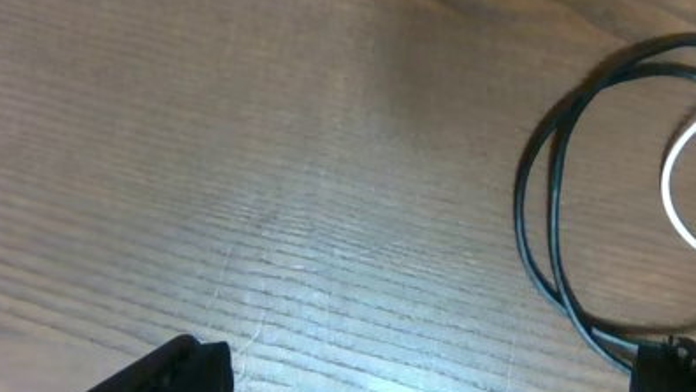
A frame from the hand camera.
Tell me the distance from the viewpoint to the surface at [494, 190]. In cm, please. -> 25.0 cm
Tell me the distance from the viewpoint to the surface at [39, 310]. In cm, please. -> 27.8 cm
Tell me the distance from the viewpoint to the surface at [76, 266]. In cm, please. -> 27.4 cm
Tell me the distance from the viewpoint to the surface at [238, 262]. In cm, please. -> 26.6 cm
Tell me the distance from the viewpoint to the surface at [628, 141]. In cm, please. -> 24.1 cm
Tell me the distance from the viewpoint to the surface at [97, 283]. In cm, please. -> 27.4 cm
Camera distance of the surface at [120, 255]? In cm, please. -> 27.2 cm
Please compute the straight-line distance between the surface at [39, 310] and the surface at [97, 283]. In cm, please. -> 2.8 cm
